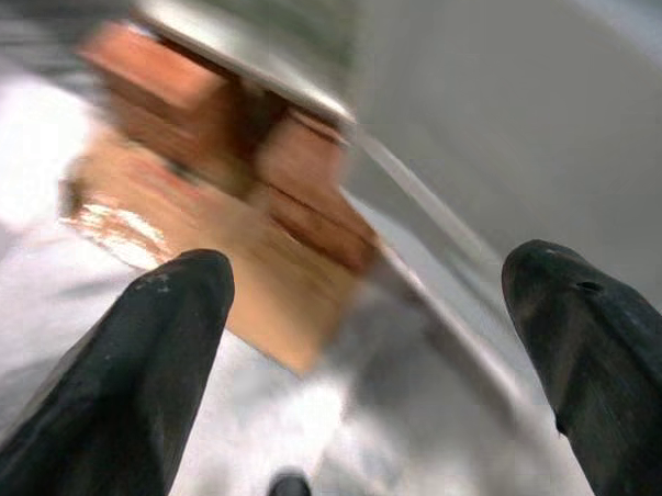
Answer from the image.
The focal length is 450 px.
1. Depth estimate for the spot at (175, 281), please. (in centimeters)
Around 7.6 centimeters.
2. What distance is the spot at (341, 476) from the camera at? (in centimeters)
Around 67.5 centimeters.
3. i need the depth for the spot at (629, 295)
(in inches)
Around 2.7 inches.
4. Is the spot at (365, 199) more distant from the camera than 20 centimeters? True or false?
True.
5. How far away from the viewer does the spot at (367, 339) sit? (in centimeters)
Around 77.6 centimeters.
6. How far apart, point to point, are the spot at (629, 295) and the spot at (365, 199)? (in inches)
Around 18.4 inches.
